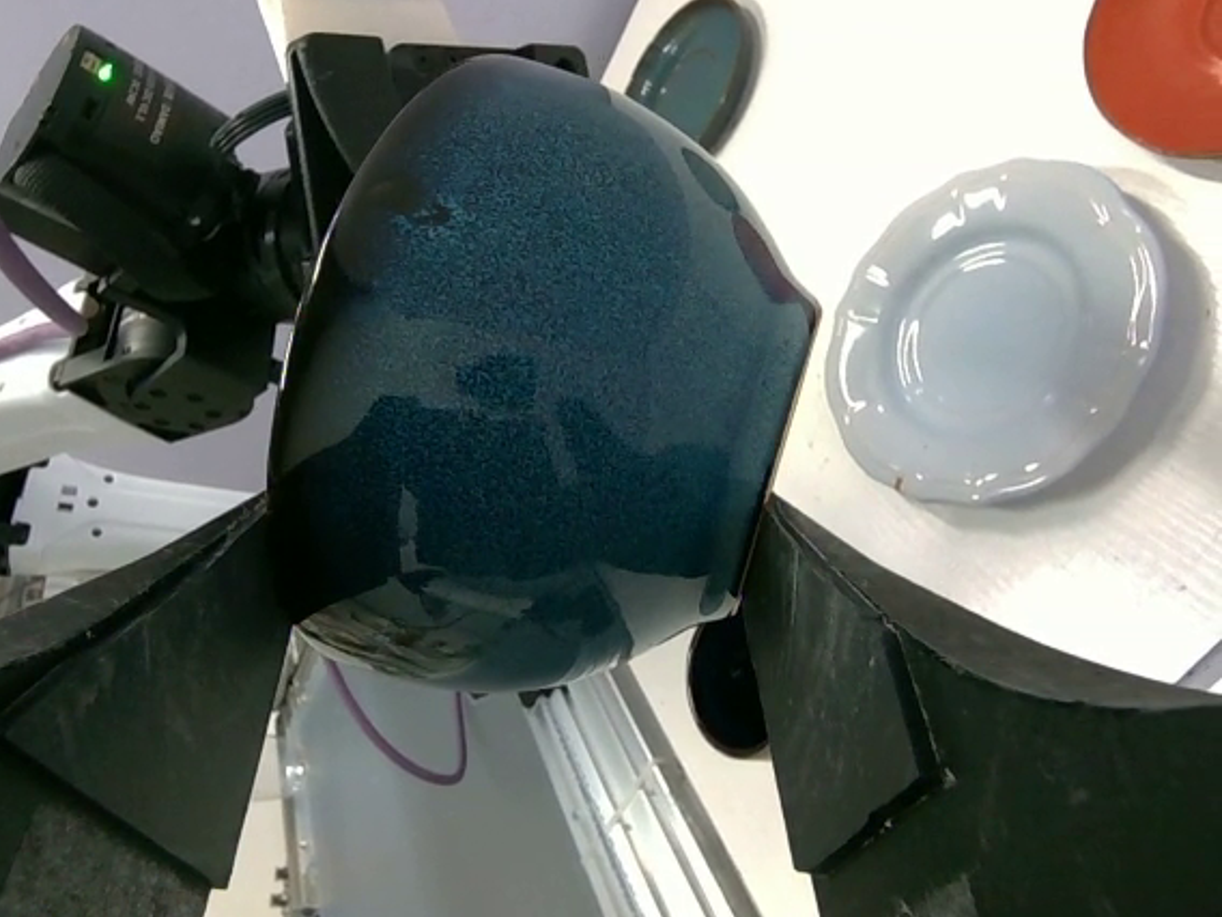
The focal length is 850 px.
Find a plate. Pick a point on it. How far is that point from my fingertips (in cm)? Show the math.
Where the fingertips would meet: pixel (520, 505), depth: about 14.9 cm
Plate: pixel (999, 319), depth: about 35.6 cm
Forward = object depth - fingertip depth = 35.6 - 14.9 = 20.7 cm
Right of the fingertips: about 19.5 cm
Down from the fingertips: about -5.3 cm
Straight-line distance = sqrt(forward^2 + right^2 + down^2) = sqrt(20.7^2 + 19.5^2 + (-5.3)^2) = 28.9 cm
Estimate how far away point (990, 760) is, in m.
0.063
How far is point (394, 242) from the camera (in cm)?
11.5
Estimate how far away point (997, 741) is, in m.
0.062
